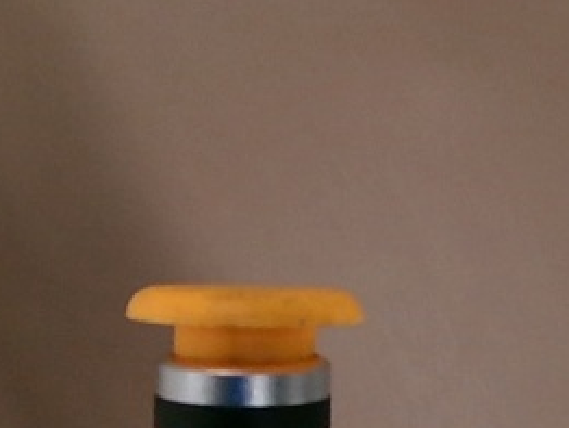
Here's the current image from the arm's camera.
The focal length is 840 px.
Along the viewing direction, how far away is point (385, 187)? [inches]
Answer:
17.2
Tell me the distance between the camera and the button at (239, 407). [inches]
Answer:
5.3
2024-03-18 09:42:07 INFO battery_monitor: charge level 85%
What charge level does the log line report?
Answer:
The log line reports a charge level of 85%.
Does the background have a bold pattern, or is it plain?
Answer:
Plain, with no bold pattern
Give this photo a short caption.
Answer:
Orange-topped object against a brown background
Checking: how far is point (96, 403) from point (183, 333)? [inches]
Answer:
12.0
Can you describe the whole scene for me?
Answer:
An object with a wide, flat orange top stands at the bottom of the view. Below the orange part is a shiny silver band, and beneath that a black section that runs out of the frame. The background is a plain brownish surface, a little darker on the left.
